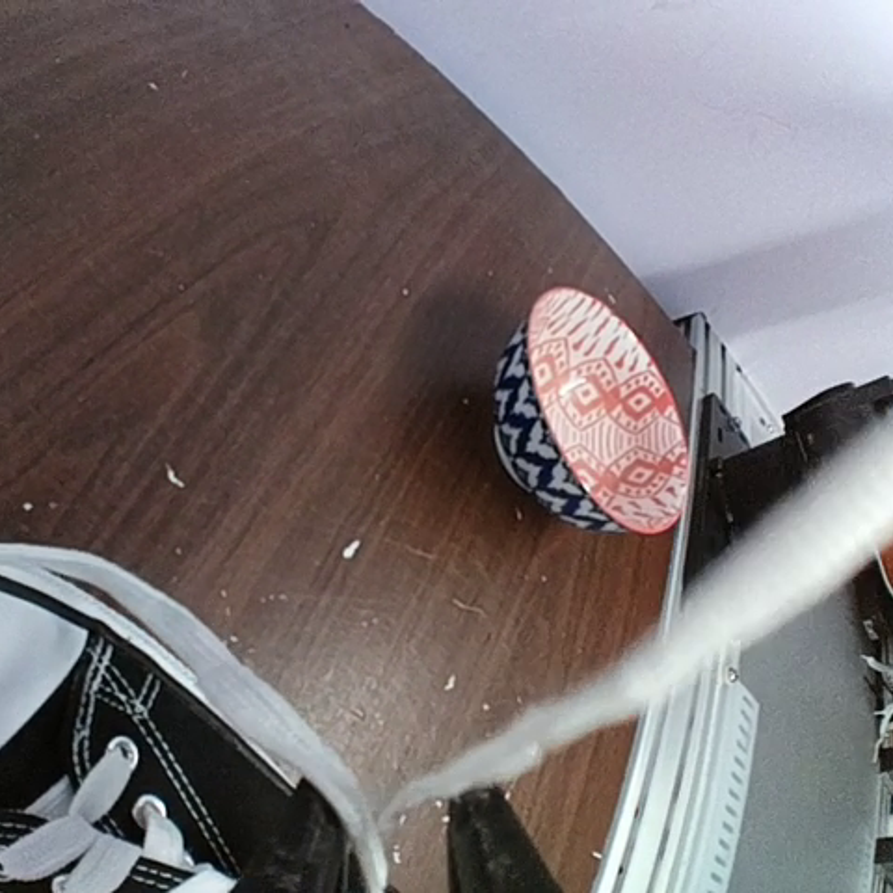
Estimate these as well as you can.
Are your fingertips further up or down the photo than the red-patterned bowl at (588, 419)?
down
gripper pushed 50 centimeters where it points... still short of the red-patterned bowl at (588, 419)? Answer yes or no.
no
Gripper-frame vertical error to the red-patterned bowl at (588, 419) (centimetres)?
down by 2.1
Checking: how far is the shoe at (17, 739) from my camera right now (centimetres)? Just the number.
11.0
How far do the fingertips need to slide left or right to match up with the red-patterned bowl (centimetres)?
right by 9.9
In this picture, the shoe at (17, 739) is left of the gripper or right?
left
